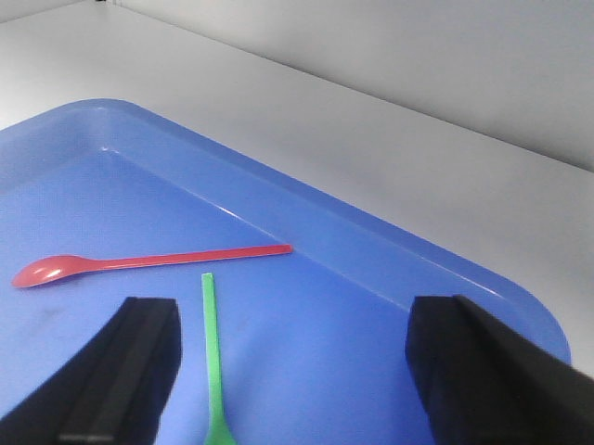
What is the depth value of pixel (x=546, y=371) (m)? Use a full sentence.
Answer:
From the viewpoint of this photo, pixel (x=546, y=371) is 0.079 m away.
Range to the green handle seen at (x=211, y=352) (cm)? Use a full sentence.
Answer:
The camera is separated from the green handle seen at (x=211, y=352) by 21.7 cm.
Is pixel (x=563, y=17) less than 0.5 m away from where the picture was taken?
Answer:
yes
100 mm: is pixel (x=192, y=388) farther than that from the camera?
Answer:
yes
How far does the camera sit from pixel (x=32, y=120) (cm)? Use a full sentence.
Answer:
Pixel (x=32, y=120) has a depth from the camera of 29.8 cm.
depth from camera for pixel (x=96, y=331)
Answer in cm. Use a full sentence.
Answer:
The z-distance from the camera to pixel (x=96, y=331) is 22.2 cm.
